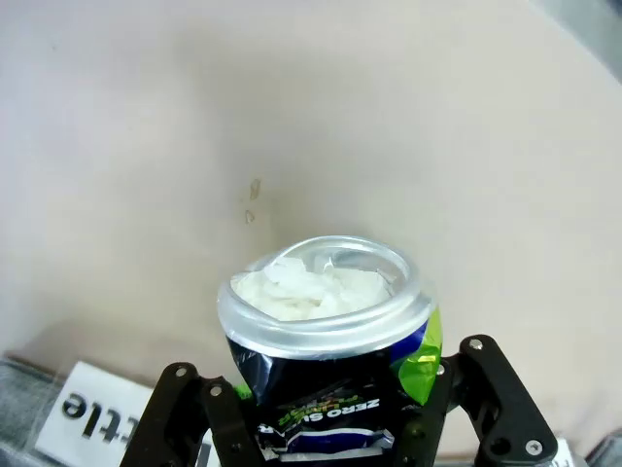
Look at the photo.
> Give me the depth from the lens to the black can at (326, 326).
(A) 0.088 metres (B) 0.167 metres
(A) 0.088 metres
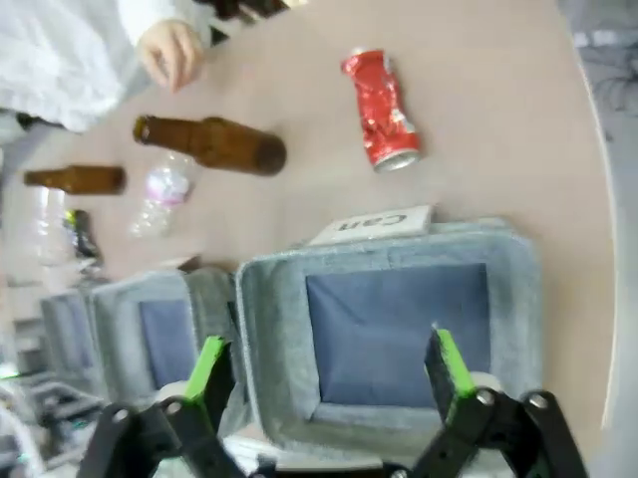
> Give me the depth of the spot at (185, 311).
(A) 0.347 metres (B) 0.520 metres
(B) 0.520 metres
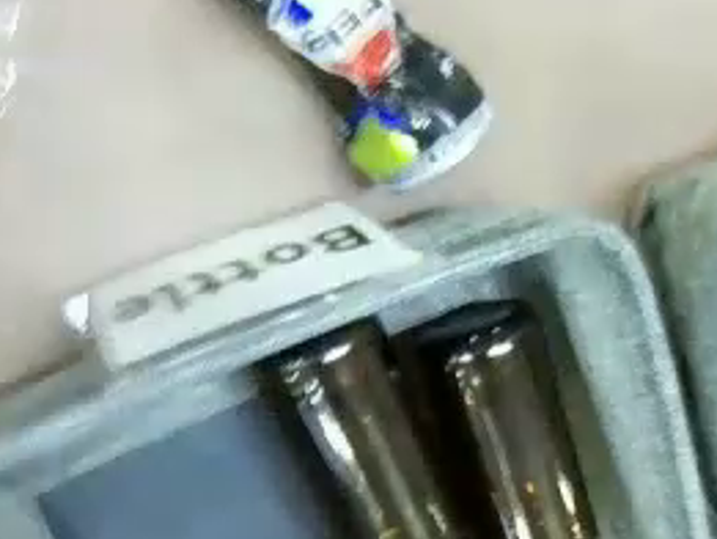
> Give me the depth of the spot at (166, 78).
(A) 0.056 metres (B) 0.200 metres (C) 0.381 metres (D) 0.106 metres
(C) 0.381 metres
